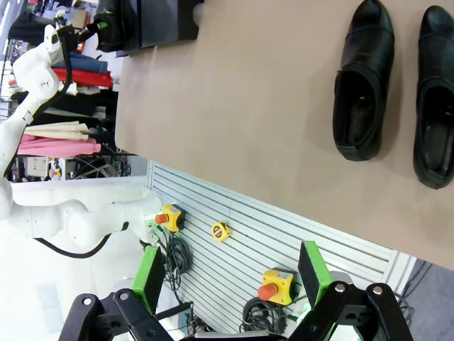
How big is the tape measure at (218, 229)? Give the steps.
Physical size ≈ 6.2 cm
Opposite edges: (214, 223), (225, 239)
Size in the image = √((225 - 214)² + (239 - 223)²) = 19 px
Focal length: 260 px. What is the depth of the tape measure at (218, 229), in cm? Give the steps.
Depth = focal length × physical size / size in the image = 260 × 6.2 / 19 = 84.8 cm
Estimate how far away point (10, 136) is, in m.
0.577
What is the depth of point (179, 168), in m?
0.724
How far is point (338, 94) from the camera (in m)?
0.330
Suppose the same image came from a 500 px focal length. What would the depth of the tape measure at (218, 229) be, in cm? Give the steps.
Depth = focal length × physical size / size in the image = 500 × 6.2 / 19 = 163.2 cm
